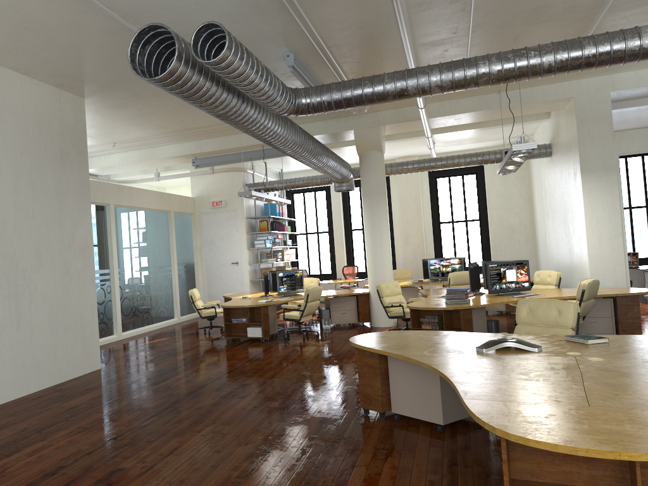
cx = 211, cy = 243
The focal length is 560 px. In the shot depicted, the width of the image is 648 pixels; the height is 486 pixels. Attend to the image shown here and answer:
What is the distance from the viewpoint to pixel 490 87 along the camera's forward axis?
10.2m

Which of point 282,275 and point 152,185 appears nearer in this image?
point 282,275

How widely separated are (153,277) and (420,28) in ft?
29.2

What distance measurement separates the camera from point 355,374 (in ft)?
24.5

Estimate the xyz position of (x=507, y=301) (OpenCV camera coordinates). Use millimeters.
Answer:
(4387, 870, 8337)

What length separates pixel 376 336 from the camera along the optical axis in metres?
5.83

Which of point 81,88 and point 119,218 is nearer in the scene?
point 81,88

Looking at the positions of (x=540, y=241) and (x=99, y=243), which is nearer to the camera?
(x=99, y=243)

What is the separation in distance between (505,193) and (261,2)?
1339 centimetres

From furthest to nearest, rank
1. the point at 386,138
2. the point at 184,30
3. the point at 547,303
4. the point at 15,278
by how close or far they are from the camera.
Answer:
1. the point at 386,138
2. the point at 15,278
3. the point at 184,30
4. the point at 547,303

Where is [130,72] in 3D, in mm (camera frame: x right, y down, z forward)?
(-1187, -2473, 8136)

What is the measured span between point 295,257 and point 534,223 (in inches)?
286

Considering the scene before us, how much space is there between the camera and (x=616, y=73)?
987cm

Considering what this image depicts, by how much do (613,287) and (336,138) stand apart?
232 inches

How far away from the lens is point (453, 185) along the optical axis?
2435 cm

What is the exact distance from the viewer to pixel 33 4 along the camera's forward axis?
231 inches

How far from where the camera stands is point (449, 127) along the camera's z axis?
13400mm

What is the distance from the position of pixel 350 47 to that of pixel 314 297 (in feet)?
15.5

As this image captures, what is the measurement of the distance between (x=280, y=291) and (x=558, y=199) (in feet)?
21.3

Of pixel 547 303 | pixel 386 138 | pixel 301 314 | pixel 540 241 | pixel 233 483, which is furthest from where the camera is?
pixel 540 241

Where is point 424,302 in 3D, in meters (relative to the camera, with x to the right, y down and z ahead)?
(3.42, 0.95, 9.01)

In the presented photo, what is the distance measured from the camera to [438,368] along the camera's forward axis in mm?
4166

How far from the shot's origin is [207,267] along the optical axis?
16.5 m
